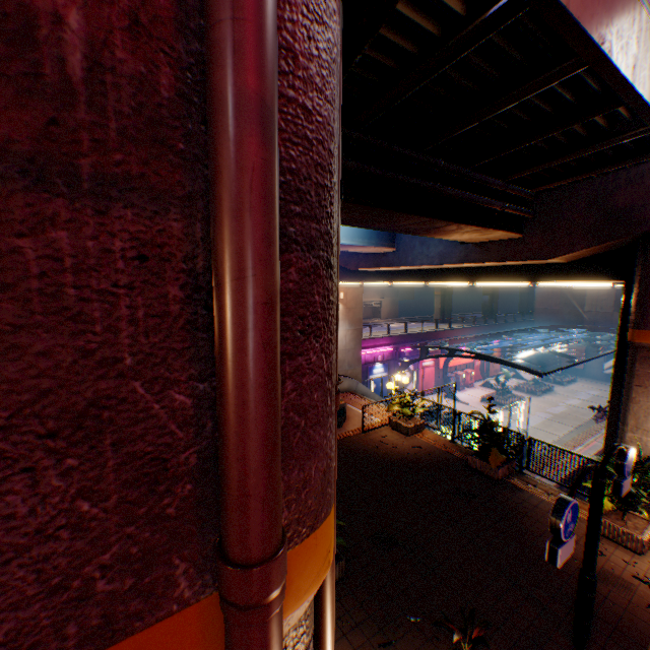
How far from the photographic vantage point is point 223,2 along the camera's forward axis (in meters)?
0.79

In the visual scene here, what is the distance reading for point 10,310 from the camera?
2.68ft

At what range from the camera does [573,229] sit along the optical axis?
9211 mm

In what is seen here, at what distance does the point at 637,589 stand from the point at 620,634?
1401 mm

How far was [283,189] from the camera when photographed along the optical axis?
3.96 feet

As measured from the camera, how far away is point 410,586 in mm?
6578

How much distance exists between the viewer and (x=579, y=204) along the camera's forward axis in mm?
9055

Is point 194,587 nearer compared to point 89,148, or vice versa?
point 89,148

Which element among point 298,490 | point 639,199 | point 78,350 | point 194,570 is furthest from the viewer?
point 639,199

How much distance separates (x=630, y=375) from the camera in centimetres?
891

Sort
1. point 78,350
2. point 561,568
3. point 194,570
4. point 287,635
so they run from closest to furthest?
point 78,350, point 194,570, point 287,635, point 561,568

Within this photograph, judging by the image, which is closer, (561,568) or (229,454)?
(229,454)

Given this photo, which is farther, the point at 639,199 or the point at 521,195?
the point at 521,195

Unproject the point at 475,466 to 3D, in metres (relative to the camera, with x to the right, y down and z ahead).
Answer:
(4.95, 4.65, 10.67)

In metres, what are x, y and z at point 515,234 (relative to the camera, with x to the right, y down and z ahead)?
(5.98, -2.86, 10.21)

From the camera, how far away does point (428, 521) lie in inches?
330

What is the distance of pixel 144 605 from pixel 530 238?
12016 millimetres

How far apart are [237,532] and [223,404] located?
39cm

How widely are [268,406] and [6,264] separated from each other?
2.45 ft

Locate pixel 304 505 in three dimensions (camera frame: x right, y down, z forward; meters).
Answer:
(-0.09, 0.80, 1.44)

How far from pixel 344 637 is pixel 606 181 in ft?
39.2

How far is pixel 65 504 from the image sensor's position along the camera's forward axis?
92 centimetres

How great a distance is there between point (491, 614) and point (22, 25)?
889 cm
